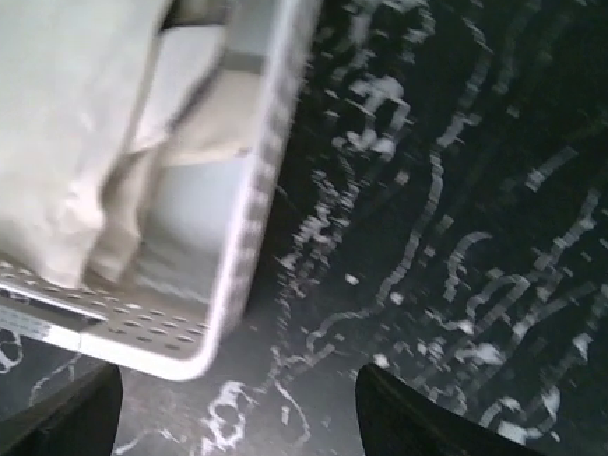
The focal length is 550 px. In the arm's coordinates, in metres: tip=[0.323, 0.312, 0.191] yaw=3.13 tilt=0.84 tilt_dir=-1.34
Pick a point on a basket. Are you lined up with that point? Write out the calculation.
Basket: at (161, 332)
Where the gripper would land if lowered straight down: (321, 322)
Gap right in the image ~ -0.075 m
Gap up in the image ~ -0.003 m
Image right, in the arm's axes = (cos(yaw), sin(yaw)) = (cos(3.13), sin(3.13)) = (-1.000, 0.012)
Image up, in the arm's axes = (-sin(yaw), cos(yaw)) = (-0.012, -1.000)
Move = gap right * image right + gap up * image up = -0.075 * (-1.000, 0.012) + (-0.003) * (-0.012, -1.000) = (0.075, 0.002) m
Goal = tip + move = (0.323, 0.312) + (0.075, 0.002) = (0.398, 0.314) m
Distance to move = sqrt(0.075**2 + 0.002**2) = 0.075 m
Lined up (within 0.02 m)? 0.075 >= 0.02, so no
